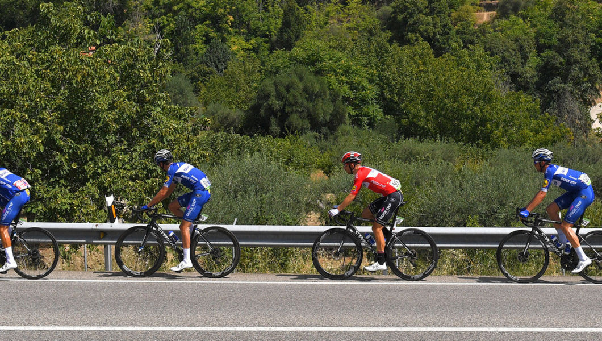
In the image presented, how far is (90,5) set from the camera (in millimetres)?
77750

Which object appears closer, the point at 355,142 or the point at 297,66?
the point at 355,142

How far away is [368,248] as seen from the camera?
9.32 metres

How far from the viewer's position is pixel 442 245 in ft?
31.3

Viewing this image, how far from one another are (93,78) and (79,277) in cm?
703

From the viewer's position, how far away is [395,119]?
5903 centimetres

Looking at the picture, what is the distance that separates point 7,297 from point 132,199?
705 centimetres

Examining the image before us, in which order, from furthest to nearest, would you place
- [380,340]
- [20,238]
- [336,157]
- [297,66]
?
[297,66] > [336,157] > [20,238] > [380,340]

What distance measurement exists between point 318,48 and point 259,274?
52.1 meters

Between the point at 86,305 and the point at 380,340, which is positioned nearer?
the point at 380,340

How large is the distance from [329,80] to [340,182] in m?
35.5

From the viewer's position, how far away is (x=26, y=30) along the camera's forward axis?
18.8 m

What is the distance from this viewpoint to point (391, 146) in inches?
1673

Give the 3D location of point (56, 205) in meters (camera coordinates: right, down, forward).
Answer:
(-5.16, 0.74, 14.15)

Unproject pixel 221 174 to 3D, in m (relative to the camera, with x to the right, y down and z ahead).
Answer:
(-2.24, 0.10, 18.80)

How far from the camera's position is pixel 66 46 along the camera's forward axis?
56.1 ft

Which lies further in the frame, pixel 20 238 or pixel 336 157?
pixel 336 157

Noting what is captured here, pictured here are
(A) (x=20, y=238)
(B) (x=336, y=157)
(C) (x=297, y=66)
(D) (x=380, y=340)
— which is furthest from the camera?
(C) (x=297, y=66)

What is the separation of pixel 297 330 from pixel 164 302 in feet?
6.28

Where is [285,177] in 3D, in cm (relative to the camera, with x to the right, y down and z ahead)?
(-44, 18, 1895)

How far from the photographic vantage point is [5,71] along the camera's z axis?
599 inches

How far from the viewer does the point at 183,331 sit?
247 inches

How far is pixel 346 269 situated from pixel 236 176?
9679mm
